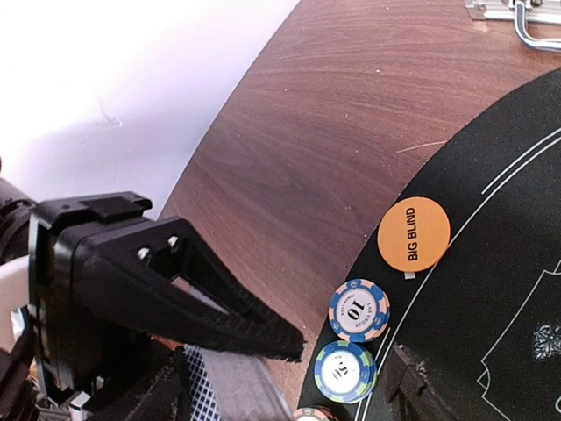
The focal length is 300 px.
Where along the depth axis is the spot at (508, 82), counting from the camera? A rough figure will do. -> 16 cm
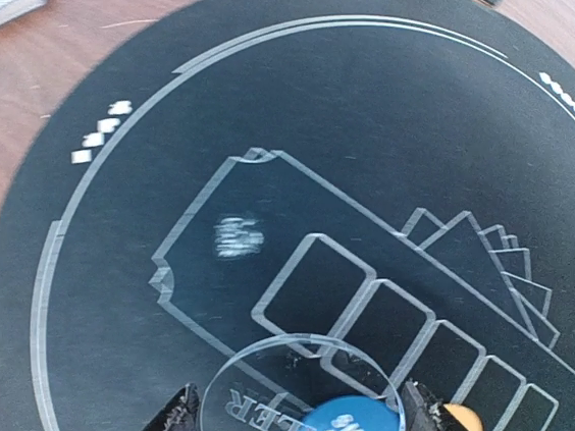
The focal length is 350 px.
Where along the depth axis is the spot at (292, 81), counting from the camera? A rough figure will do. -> 17 cm
